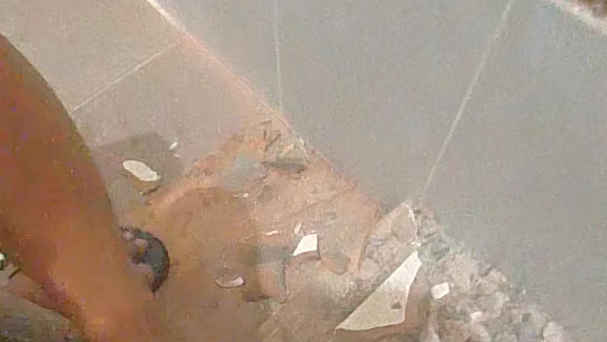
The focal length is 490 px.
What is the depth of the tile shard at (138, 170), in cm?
73.4
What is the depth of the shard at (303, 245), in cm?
65.5
